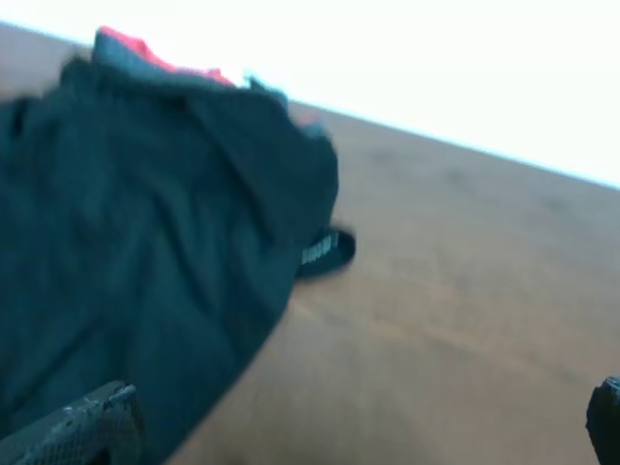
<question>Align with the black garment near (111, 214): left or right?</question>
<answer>Left.</answer>
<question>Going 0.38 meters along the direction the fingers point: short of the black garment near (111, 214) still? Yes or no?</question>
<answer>No.</answer>
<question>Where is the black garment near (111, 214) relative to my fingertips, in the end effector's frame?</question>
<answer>Left 0.155 meters / down 0.042 meters / forward 0.193 meters.</answer>
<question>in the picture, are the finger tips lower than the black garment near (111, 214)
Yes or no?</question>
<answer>Yes.</answer>
